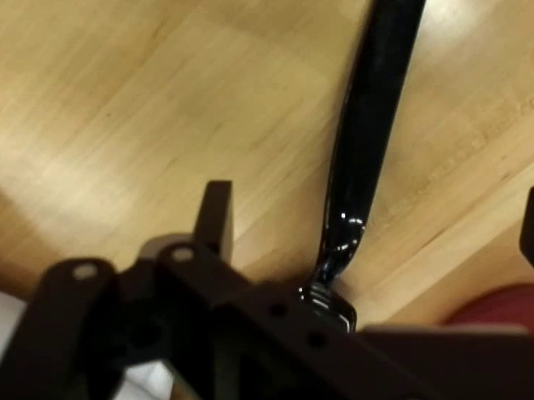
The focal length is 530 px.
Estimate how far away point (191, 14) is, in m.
0.181
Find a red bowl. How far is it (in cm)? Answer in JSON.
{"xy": [509, 307], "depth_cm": 27.6}
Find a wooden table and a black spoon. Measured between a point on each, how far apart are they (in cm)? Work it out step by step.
Wooden table: pixel (146, 67), depth ≈ 18.8 cm
Black spoon: pixel (371, 109), depth ≈ 19.9 cm
Offset across the image ≈ 8.2 cm
Depth offset = 19.9 − 18.8 = 1.1 cm
Distance = √(offset across the image² + depth offset²) = √(8.2² + 1.1²) = 8.3 cm
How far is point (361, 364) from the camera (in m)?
0.075
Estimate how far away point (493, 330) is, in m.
0.096
